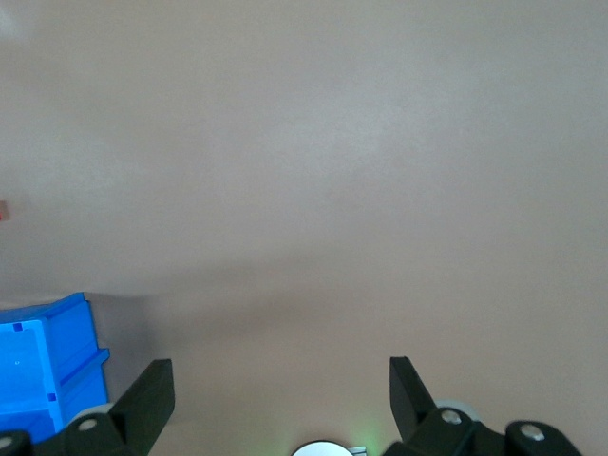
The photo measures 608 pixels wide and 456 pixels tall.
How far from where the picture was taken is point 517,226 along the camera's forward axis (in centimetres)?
66.8

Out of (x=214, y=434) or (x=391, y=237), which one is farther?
(x=214, y=434)

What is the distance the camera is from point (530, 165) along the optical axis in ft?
2.146

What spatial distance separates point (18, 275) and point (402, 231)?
72.6 cm

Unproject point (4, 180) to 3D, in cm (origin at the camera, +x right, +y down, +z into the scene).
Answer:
(-55.4, -8.9, 66.7)

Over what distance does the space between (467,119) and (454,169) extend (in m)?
0.090

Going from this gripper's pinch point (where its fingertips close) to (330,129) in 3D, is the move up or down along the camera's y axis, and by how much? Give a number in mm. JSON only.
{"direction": "up", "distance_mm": 236}

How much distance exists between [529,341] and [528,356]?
1.21 inches

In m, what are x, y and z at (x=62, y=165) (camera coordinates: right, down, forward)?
(-0.445, -0.116, 0.663)

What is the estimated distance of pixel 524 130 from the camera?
2.121ft

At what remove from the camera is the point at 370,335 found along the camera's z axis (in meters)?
0.698

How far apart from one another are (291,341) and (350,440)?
238 millimetres

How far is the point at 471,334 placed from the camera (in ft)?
2.283

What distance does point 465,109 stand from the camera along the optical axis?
2.110ft

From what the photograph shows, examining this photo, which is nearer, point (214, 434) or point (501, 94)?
point (501, 94)

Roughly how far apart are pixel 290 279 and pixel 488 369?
0.421 metres

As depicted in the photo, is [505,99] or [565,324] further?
[565,324]

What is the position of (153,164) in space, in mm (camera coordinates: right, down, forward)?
(-276, -117, 662)

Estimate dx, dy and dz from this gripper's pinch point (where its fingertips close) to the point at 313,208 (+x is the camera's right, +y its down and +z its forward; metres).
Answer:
(0.023, -0.098, 0.505)

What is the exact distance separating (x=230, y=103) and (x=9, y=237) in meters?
0.485

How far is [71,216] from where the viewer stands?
67.5 cm

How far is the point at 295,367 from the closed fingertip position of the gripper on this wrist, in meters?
0.582

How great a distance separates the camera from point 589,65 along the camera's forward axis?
0.631 m

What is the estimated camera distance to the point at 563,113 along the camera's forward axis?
25.27 inches

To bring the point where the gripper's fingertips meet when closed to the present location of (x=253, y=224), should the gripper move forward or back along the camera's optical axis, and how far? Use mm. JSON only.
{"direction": "forward", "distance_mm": 510}
